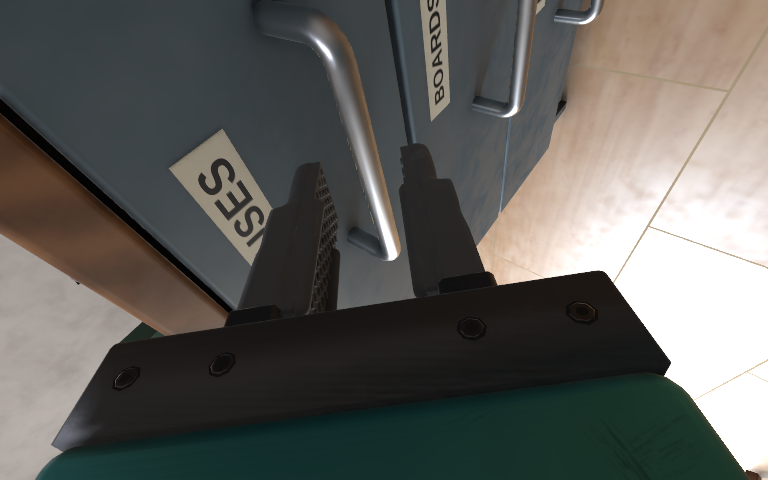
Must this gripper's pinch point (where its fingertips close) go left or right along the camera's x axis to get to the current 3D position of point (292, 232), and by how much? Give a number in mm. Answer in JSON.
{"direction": "left", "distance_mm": 20}

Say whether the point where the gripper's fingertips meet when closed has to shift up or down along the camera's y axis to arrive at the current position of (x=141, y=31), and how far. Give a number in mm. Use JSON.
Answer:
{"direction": "up", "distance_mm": 43}

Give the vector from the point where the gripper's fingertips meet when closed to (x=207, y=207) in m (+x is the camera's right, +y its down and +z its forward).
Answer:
(-0.069, 0.009, 0.008)

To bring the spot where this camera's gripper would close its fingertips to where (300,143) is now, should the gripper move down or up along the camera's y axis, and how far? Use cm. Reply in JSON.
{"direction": "up", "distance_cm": 2.5}

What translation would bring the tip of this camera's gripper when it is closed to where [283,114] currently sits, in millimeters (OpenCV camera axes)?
(-39, -35, 19)

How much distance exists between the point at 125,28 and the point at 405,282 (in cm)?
28.7

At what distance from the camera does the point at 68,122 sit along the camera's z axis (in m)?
0.11

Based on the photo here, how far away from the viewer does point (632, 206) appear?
2.279 ft

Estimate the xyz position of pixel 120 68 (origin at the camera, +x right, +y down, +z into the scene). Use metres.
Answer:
(-0.082, -0.054, 0.116)

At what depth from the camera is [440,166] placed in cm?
31.7

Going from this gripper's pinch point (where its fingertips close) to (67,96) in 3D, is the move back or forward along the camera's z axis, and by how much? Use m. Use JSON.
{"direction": "back", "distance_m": 0.043}

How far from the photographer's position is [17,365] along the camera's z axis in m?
1.52

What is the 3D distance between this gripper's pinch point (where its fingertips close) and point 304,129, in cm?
5.6

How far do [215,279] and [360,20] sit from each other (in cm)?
14.5

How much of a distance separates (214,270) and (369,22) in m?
0.14

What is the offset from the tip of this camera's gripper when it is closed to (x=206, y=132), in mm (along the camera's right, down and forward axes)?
(-63, -19, -6)

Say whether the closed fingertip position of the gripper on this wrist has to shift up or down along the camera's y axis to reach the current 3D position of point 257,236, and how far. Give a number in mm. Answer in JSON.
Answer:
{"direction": "down", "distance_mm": 21}

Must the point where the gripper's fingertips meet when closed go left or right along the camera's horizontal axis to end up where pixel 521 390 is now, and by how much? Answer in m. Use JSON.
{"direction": "right", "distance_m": 0.026}

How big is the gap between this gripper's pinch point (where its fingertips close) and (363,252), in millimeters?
129

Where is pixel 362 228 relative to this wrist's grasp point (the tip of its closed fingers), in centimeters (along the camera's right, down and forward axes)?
(-0.8, 1.5, 11.0)
